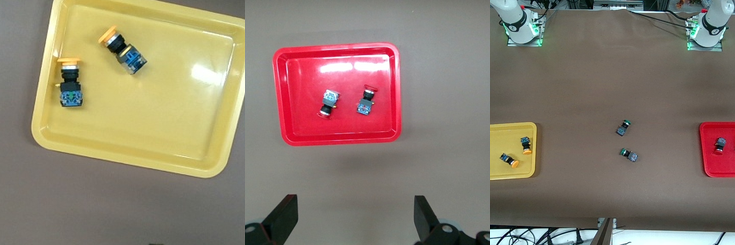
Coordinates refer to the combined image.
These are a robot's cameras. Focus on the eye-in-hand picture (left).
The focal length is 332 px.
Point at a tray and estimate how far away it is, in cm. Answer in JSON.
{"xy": [210, 121], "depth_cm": 56.8}
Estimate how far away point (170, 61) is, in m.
0.55
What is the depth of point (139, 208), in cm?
58.8
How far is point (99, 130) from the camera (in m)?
0.57
